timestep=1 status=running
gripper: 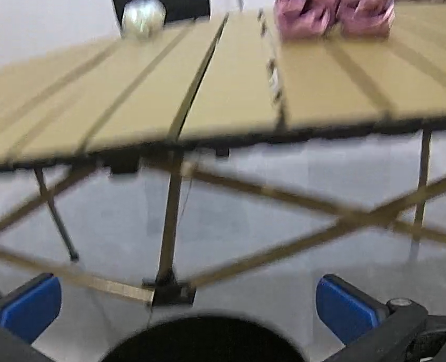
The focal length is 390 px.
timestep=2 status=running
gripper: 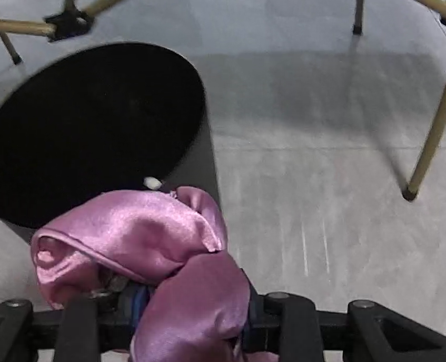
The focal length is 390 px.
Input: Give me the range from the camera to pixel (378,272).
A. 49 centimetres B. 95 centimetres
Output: A. 49 centimetres
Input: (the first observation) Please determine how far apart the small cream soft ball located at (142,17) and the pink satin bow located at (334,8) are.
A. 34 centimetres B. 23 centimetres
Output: A. 34 centimetres
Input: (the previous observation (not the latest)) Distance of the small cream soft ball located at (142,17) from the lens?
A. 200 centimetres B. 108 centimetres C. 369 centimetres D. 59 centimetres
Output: D. 59 centimetres
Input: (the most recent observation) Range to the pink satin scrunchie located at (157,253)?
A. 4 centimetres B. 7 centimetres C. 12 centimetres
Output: C. 12 centimetres
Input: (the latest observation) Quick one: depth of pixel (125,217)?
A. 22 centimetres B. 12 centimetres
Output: B. 12 centimetres
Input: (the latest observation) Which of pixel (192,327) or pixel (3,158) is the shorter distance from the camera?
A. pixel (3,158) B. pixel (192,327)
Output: B. pixel (192,327)
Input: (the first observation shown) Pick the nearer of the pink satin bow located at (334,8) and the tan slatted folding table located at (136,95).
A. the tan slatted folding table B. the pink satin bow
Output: A. the tan slatted folding table
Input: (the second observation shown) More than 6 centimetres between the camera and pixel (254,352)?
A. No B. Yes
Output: B. Yes
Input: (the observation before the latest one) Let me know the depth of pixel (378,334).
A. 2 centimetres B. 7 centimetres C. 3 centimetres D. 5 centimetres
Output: B. 7 centimetres
